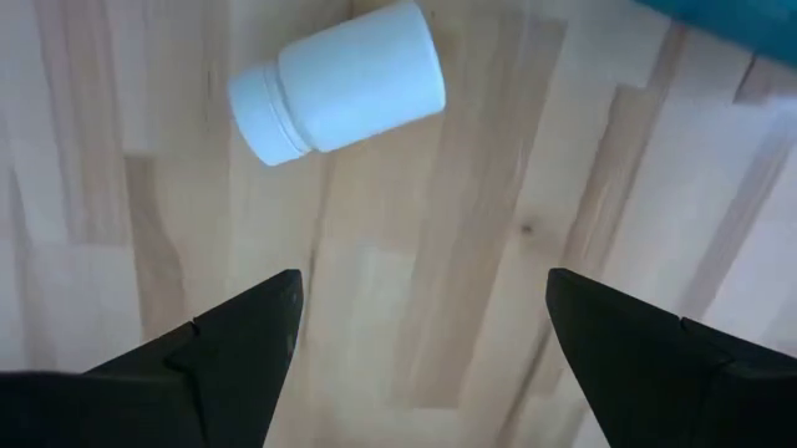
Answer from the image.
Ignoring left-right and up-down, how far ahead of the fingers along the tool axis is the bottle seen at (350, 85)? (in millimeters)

43 mm

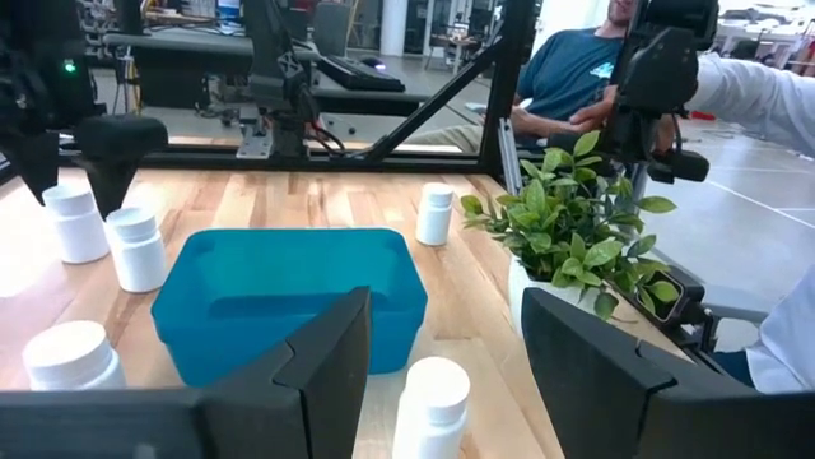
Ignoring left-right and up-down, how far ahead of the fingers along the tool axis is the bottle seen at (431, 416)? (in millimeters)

79 mm

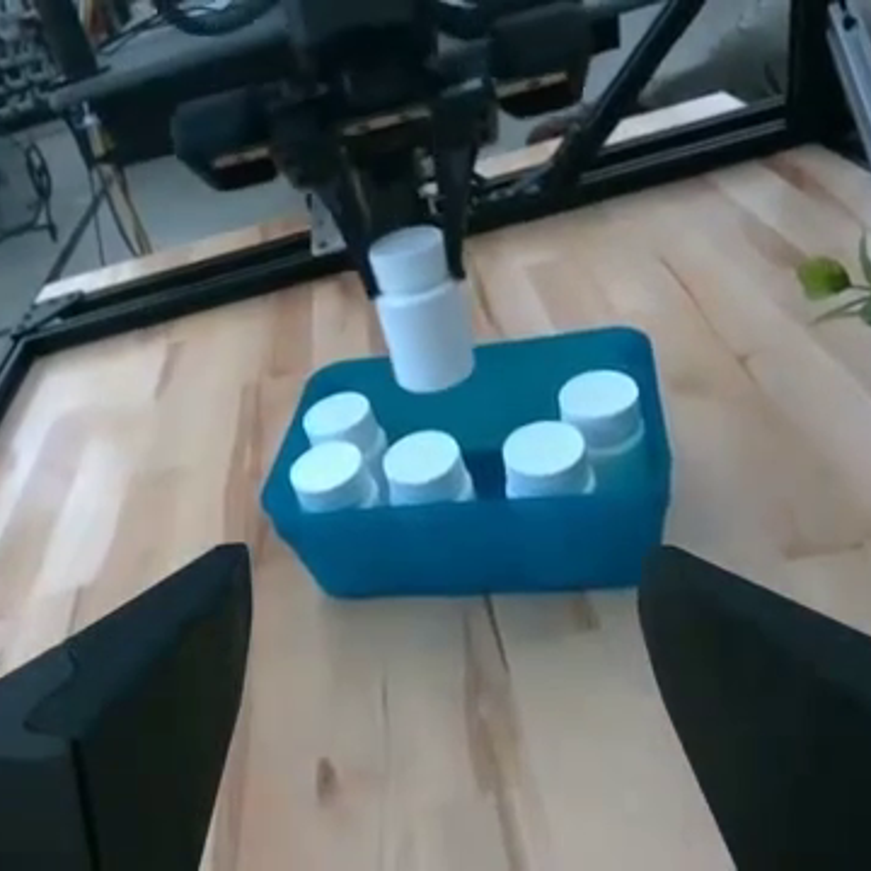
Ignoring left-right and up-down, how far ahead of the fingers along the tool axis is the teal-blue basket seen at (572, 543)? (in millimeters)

209 mm

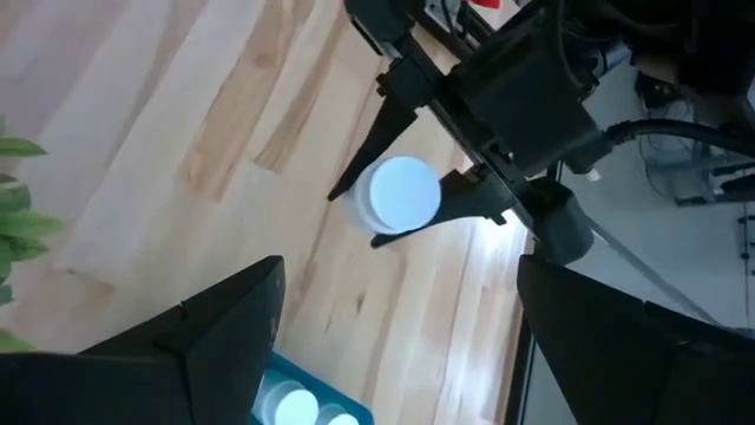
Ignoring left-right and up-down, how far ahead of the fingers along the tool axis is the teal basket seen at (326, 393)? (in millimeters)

146 mm

